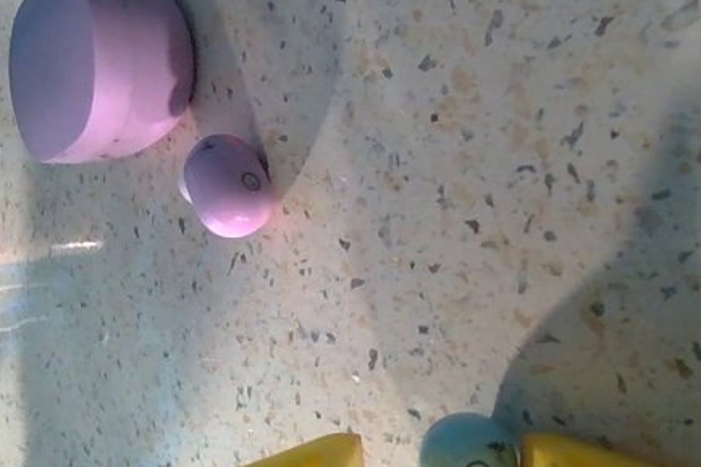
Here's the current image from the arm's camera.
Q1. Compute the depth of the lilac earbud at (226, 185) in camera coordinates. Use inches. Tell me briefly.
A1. Measured from the camera, the lilac earbud at (226, 185) is 4.9 in away.

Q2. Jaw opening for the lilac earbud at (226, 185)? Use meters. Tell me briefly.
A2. To fit around the lilac earbud at (226, 185), the fingers should spread 0.016 m.

